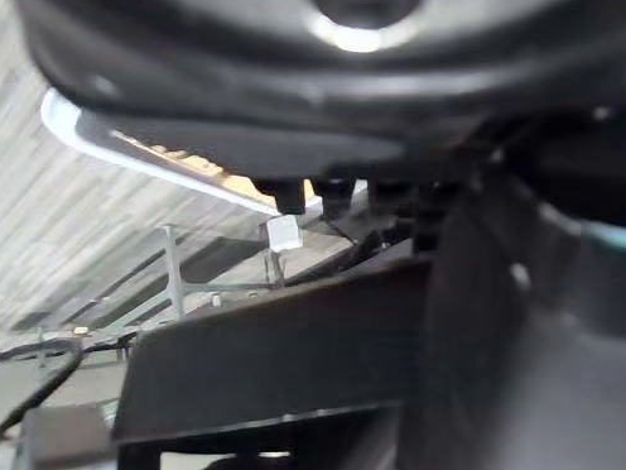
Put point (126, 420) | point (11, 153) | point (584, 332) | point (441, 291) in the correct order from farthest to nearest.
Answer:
point (11, 153), point (126, 420), point (441, 291), point (584, 332)

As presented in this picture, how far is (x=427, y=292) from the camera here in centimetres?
7.3

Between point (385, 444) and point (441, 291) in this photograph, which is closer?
point (441, 291)

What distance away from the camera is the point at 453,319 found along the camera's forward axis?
2.43 inches

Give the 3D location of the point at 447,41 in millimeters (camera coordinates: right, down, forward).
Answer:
(15, -22, 42)

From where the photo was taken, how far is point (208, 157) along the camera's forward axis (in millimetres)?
68

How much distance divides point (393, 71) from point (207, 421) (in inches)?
3.37

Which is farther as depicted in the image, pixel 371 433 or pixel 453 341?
pixel 371 433

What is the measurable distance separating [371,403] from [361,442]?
0.04m

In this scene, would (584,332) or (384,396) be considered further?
(384,396)

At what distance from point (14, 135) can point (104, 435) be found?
1.36m

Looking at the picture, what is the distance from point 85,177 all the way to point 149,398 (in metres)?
1.41

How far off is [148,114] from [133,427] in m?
0.08

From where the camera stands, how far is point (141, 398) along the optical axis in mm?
101

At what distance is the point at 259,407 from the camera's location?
0.09 meters

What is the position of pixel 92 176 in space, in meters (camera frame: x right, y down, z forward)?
(-0.704, -0.187, 1.315)

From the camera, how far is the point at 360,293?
0.08m

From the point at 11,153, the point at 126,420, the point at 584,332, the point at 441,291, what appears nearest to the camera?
the point at 584,332

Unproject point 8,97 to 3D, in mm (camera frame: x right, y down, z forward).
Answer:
(-772, -348, 1059)

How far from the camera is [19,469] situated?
3.80 inches

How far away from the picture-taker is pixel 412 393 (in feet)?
0.23

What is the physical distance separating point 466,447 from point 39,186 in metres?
1.59

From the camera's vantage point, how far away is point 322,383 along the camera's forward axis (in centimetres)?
8.0
